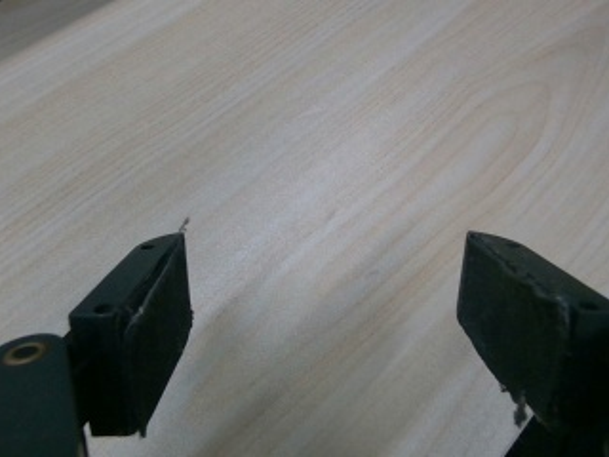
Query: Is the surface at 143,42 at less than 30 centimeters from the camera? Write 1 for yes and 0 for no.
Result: 1
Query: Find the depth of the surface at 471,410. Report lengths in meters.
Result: 0.115 meters
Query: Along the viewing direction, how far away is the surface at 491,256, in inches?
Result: 3.1 inches
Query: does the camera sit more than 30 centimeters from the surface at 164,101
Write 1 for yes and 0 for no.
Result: 0
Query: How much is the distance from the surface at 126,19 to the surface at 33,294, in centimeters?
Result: 11.7 centimeters
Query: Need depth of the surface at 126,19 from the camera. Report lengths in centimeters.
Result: 16.9 centimeters
